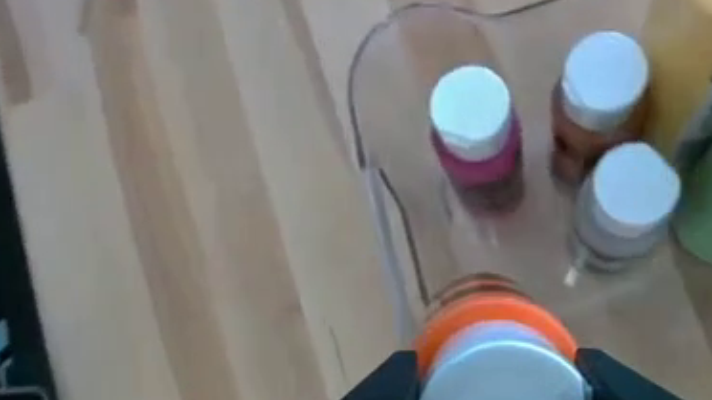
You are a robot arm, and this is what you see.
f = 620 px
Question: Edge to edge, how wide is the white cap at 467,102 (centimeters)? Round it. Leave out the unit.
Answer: 3

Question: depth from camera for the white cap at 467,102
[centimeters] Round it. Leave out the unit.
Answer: 21

